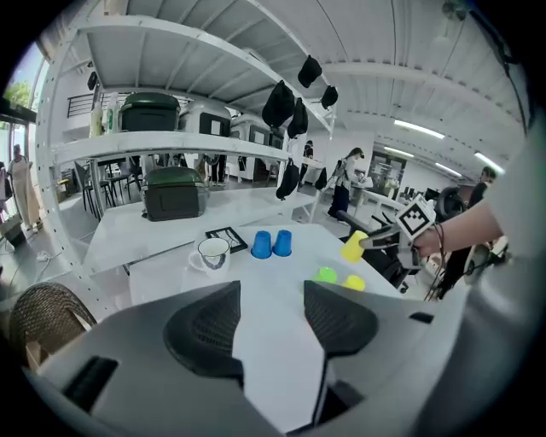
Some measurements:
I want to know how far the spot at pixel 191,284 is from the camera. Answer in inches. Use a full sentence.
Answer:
The distance from the camera to the spot at pixel 191,284 is 11.0 in.
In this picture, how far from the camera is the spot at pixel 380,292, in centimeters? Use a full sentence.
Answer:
The estimated depth of the spot at pixel 380,292 from the camera is 30.5 cm.
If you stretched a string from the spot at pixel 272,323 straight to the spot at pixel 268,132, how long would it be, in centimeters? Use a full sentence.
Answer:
The segment joining the spot at pixel 272,323 and the spot at pixel 268,132 has a length of 113.1 cm.
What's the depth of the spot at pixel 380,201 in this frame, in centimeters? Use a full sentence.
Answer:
The depth of the spot at pixel 380,201 is 182.6 cm.
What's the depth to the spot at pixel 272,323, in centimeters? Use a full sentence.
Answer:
From the viewpoint of this photo, the spot at pixel 272,323 is 23.1 cm away.
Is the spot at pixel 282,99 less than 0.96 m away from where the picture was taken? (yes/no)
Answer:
Yes
